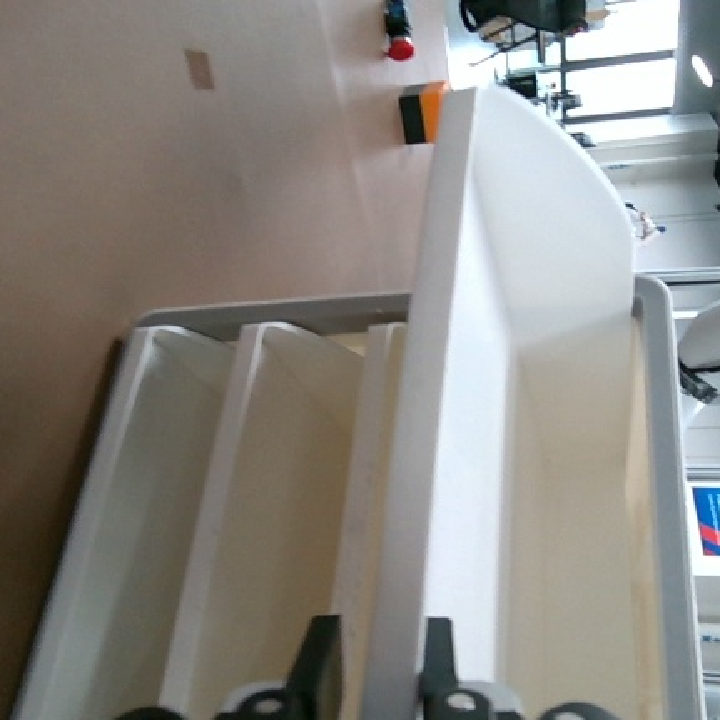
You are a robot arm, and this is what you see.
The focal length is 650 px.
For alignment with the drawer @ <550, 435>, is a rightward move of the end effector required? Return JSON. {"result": true}
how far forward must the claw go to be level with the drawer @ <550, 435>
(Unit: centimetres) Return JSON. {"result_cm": 20.0}
